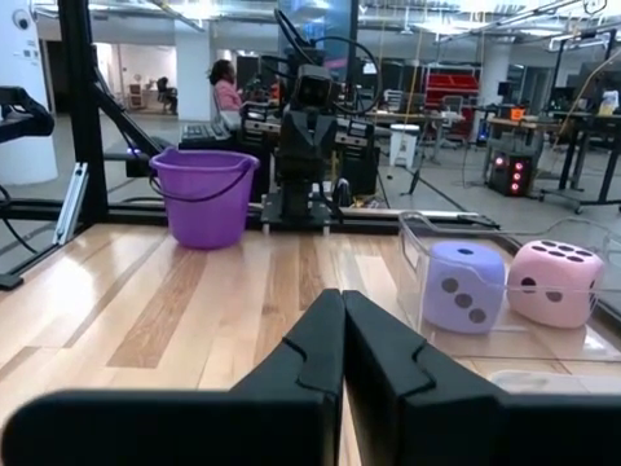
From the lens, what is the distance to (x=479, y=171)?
5.381 metres

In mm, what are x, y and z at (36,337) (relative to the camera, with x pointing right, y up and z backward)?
(-273, -104, -413)

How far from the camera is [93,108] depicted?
2.263ft

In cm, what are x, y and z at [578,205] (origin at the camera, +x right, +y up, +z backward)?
(291.8, 30.1, -460.3)

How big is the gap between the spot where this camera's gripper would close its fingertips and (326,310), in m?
0.019

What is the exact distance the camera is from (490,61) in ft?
16.857

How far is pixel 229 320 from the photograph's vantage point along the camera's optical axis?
46.6cm

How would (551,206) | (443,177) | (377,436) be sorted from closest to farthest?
(377,436), (551,206), (443,177)

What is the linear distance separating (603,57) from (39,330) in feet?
19.303

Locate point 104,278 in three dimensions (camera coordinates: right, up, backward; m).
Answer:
(-0.270, -0.060, -0.546)

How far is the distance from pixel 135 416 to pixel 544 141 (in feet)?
19.136

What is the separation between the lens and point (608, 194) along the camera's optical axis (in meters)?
4.948

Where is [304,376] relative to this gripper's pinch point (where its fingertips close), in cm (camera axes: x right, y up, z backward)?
(-1.0, -0.2, 4.6)

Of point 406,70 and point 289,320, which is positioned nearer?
point 289,320

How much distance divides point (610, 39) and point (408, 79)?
2161mm

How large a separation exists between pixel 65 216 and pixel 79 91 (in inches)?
8.08

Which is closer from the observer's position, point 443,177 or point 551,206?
point 551,206

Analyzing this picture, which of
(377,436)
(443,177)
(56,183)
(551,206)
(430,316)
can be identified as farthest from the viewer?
(443,177)

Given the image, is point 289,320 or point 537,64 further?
point 537,64

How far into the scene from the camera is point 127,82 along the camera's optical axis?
4870 millimetres

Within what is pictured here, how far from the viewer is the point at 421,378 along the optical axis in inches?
2.46

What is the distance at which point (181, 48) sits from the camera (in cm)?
490.8

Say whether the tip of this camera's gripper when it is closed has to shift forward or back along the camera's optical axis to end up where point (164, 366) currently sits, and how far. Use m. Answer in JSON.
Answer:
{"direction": "forward", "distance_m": 0.274}

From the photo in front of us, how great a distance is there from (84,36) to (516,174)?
5129 mm

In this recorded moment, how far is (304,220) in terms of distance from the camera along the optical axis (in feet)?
2.495

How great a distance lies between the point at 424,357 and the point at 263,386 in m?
0.027

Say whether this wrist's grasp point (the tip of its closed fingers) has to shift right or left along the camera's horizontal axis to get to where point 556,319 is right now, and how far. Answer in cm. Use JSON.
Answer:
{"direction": "right", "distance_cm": 26.8}
